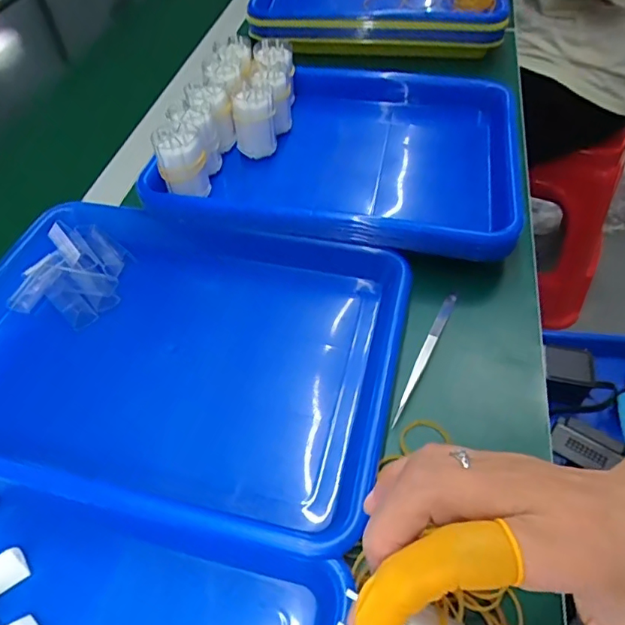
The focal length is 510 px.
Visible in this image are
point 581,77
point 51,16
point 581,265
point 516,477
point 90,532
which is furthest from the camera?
point 51,16

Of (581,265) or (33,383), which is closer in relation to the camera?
(33,383)

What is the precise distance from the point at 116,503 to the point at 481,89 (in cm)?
54.0

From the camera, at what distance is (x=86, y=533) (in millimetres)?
318

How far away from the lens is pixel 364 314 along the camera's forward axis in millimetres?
409

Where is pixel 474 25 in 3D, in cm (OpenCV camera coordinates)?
(21.4, -37.8, 67.8)

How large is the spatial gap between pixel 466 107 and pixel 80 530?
54.1 centimetres

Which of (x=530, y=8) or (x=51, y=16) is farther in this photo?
(x=51, y=16)

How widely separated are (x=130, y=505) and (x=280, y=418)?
0.12 m

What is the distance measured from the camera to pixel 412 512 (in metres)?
0.18

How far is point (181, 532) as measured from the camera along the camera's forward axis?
0.953 feet

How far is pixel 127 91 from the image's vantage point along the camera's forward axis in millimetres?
1300

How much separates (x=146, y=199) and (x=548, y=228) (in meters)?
1.53

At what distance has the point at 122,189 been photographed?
1.834ft

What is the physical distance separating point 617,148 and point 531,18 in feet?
1.07

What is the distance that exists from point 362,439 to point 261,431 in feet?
0.26

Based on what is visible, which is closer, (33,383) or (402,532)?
(402,532)

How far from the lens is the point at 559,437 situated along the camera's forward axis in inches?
21.87

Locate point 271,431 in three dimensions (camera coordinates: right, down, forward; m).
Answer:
(-0.029, 0.085, 0.366)

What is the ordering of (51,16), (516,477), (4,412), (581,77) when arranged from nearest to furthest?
(516,477)
(4,412)
(581,77)
(51,16)

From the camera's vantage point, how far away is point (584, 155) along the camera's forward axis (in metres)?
1.05

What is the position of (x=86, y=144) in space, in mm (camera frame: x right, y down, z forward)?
(-551, -410, 1253)

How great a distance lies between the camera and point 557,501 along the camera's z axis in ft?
0.58
